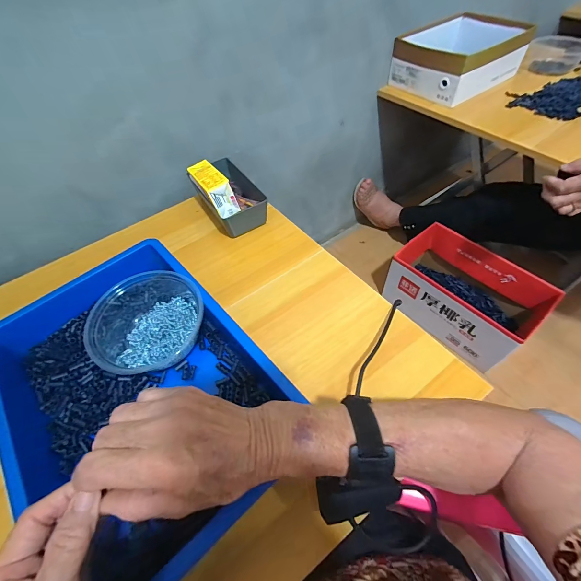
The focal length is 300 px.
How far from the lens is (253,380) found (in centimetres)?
35.8

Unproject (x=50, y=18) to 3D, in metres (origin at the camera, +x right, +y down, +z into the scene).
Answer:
(-0.340, -0.385, 0.424)

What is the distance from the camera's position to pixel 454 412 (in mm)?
243

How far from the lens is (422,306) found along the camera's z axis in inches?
35.12

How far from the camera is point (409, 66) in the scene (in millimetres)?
773

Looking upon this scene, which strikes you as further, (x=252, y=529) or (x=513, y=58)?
(x=513, y=58)

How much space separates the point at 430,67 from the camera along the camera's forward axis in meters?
0.735

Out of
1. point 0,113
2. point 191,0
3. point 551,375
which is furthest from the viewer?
point 551,375

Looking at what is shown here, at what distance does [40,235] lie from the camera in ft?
1.973

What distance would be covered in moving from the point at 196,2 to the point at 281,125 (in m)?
0.265

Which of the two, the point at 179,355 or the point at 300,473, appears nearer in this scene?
the point at 300,473

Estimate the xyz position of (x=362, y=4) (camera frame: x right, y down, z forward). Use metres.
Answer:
(0.160, -0.635, 0.665)

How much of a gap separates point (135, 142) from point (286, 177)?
408mm

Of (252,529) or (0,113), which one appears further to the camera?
(0,113)

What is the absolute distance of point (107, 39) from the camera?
1.548 feet

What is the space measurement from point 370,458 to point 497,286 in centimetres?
85.3

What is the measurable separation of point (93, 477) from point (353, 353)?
0.292m

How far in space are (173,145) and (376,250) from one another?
814 millimetres

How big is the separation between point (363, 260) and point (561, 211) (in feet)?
2.163

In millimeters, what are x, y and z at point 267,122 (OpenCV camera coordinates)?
(-54, -388, 690)

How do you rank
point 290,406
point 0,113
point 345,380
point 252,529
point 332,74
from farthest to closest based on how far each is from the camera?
point 332,74
point 0,113
point 345,380
point 252,529
point 290,406

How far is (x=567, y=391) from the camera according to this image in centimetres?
80.2

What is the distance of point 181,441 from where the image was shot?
190mm
